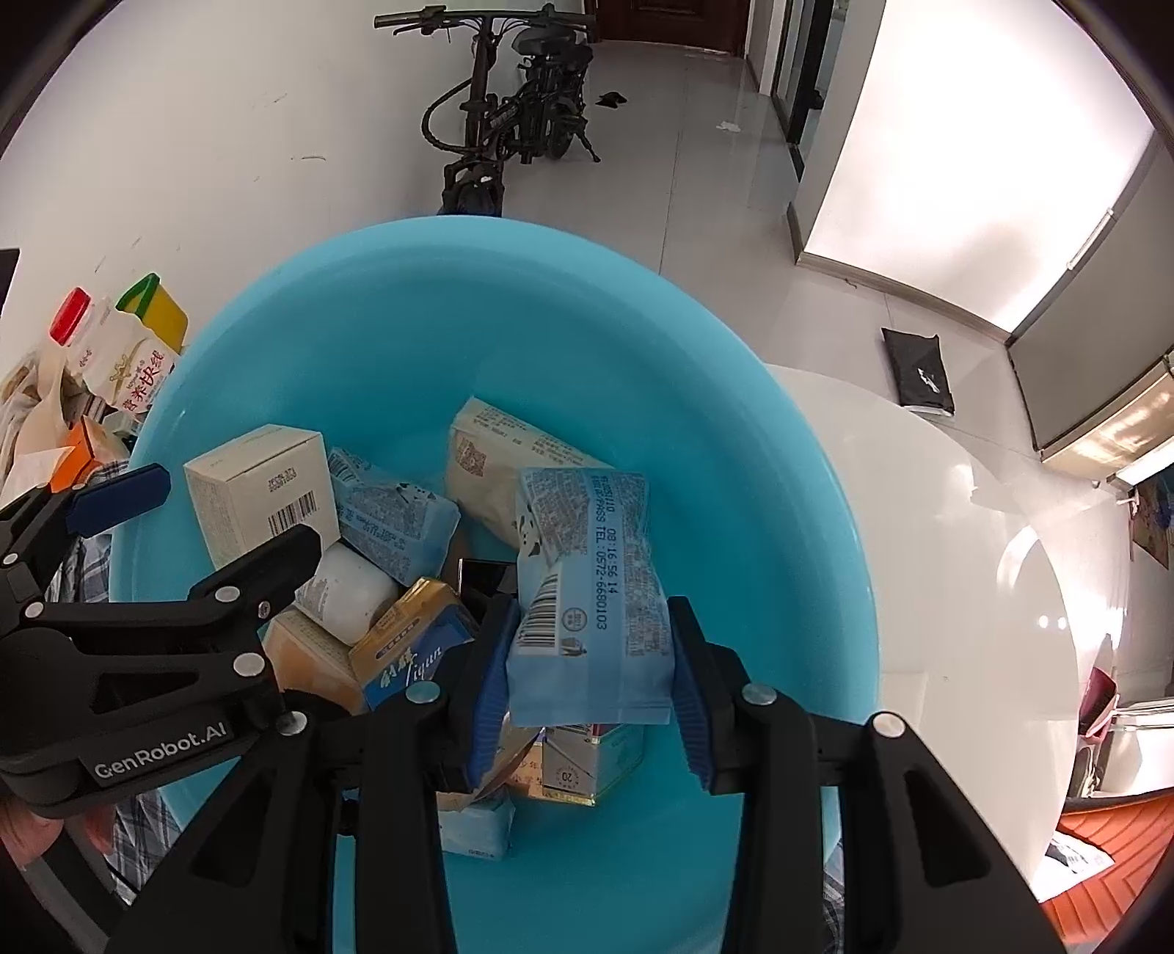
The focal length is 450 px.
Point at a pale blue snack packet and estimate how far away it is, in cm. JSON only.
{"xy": [593, 643], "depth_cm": 9.8}
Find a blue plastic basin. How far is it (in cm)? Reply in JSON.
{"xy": [368, 339], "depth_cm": 15.2}
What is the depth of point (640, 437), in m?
0.141
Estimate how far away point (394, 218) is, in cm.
111.3
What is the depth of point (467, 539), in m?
0.195
